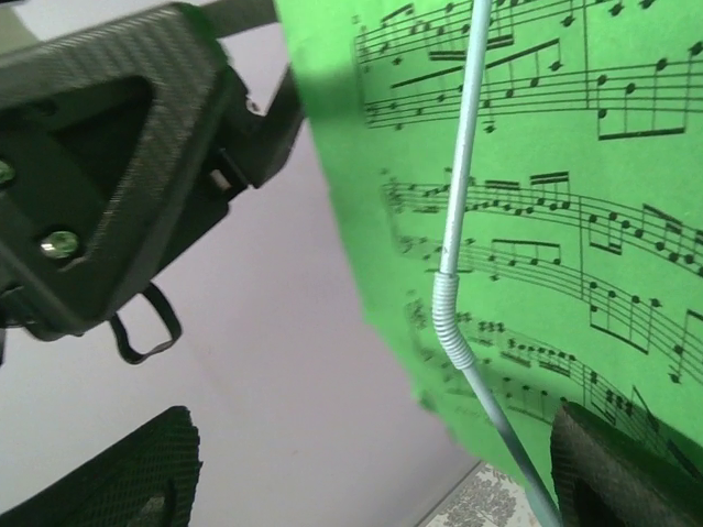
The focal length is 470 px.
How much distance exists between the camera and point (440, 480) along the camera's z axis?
0.709 metres

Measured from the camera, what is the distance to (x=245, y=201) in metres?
0.534

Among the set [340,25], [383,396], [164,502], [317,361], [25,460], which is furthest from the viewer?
[383,396]

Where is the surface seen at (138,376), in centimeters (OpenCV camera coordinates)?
(-22.3, 11.8, 49.8)

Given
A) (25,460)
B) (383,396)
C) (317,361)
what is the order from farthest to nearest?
(383,396) → (317,361) → (25,460)

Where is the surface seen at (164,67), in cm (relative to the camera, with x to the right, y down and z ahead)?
(-3.5, -3.6, 8.9)

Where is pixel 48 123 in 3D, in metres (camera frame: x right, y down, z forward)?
(-0.077, -0.036, 0.123)

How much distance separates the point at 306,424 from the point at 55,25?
49.6 centimetres

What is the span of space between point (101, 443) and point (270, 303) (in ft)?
0.734

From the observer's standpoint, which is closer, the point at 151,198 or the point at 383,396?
the point at 151,198

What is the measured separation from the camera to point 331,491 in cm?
63.0

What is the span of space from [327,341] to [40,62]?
529mm

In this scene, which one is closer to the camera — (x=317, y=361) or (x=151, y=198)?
(x=151, y=198)

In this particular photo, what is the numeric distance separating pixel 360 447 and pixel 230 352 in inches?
9.27

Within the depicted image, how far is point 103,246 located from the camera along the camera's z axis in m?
0.108

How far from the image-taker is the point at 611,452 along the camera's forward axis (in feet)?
0.229

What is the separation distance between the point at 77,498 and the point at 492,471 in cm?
71.6

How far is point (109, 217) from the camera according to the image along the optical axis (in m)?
0.105

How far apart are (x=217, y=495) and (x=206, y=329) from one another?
7.88 inches

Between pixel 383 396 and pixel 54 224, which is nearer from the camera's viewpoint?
pixel 54 224

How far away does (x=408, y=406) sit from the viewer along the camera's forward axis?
679mm

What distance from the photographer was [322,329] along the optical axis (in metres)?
0.598

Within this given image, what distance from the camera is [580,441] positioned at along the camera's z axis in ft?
0.262
